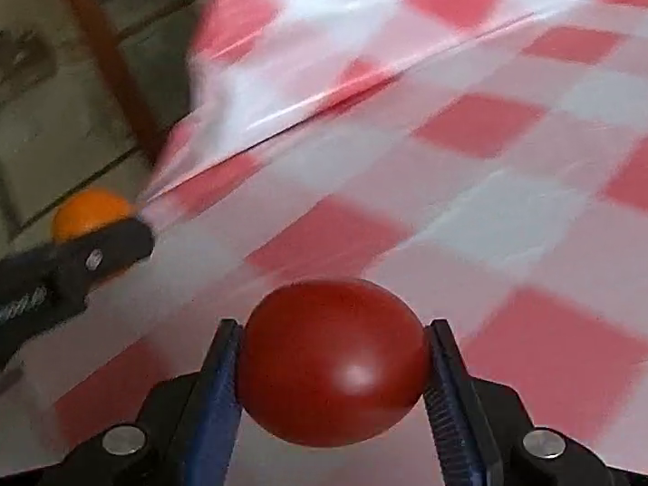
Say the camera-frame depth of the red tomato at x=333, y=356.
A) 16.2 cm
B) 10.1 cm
B)
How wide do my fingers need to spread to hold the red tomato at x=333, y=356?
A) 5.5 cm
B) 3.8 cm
B)
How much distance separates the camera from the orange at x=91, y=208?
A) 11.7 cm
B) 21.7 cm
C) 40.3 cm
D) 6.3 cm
B)
